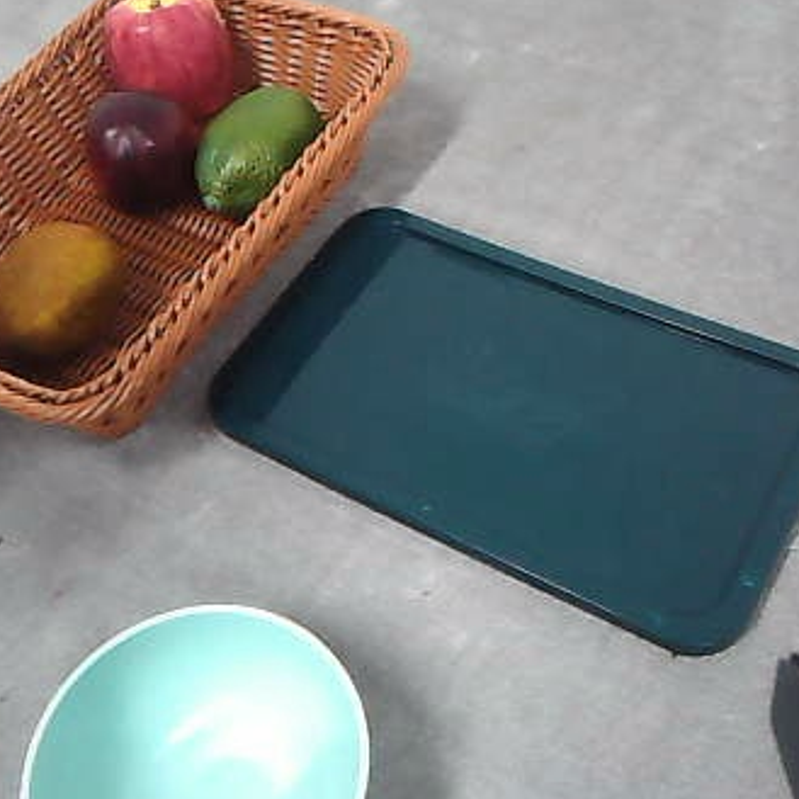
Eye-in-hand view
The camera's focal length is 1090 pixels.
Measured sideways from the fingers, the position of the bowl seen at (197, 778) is 6.7 centimetres to the left.
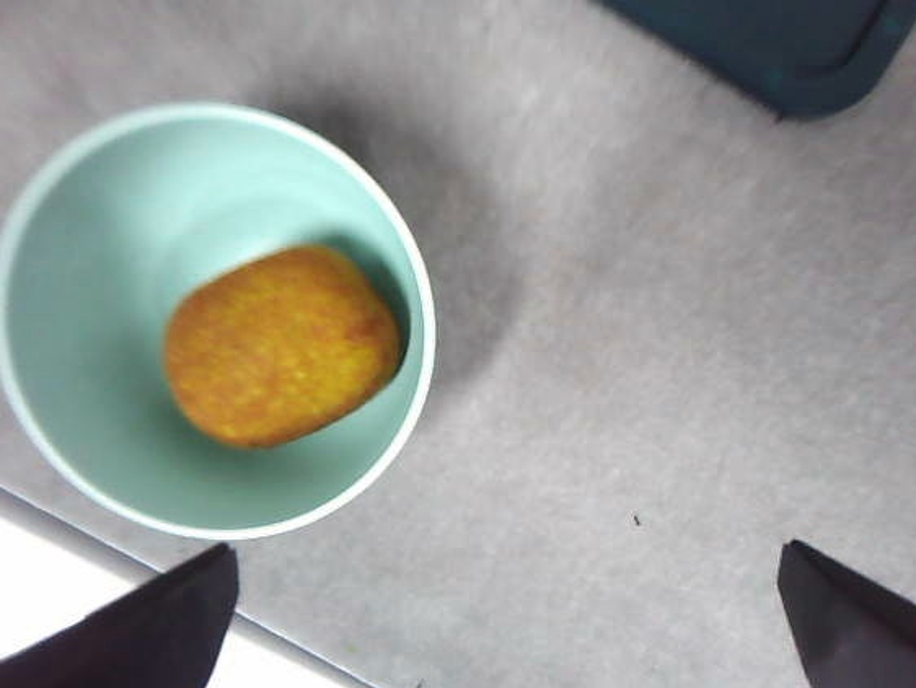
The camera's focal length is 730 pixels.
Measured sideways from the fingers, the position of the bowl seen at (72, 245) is 12.9 centimetres to the left.
